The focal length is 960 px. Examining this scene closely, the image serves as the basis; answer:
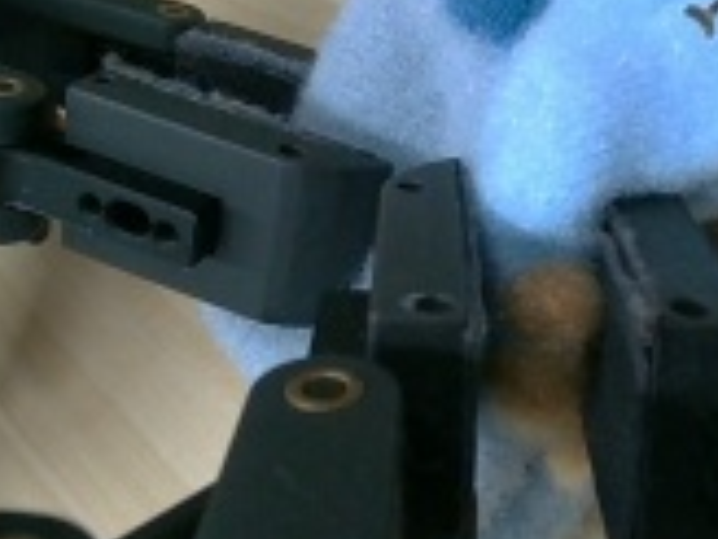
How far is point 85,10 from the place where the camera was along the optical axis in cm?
15.2

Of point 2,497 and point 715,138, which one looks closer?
point 715,138

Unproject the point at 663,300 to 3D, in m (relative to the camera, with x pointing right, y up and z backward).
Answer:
(0.023, -0.002, -0.072)

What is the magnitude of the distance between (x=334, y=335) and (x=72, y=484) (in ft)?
0.454

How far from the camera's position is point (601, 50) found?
0.089 metres

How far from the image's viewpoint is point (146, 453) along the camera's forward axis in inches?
7.68

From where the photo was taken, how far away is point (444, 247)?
8.1 cm

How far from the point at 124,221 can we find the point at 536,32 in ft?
0.184

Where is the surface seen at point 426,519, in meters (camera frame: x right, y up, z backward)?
(0.005, -0.019, -0.076)

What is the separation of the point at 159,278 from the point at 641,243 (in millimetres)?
66

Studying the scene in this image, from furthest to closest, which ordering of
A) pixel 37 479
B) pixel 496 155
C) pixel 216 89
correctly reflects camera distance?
pixel 37 479 → pixel 216 89 → pixel 496 155

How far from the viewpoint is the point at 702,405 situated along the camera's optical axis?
2.81 inches

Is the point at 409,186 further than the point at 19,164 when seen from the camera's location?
No

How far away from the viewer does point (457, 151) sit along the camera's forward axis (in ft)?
0.373

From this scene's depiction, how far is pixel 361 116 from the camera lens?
11.6 centimetres

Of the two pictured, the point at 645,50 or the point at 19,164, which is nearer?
the point at 645,50

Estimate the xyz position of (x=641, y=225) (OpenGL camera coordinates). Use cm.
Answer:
(2.6, 0.4, -8.4)

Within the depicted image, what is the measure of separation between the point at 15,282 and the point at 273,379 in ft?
0.635

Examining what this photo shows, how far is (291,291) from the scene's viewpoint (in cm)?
11.8

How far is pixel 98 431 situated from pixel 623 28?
15.3 cm

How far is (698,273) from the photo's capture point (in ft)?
0.249

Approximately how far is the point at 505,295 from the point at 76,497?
14.2 cm

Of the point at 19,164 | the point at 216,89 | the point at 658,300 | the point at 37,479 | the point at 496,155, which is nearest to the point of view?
the point at 658,300
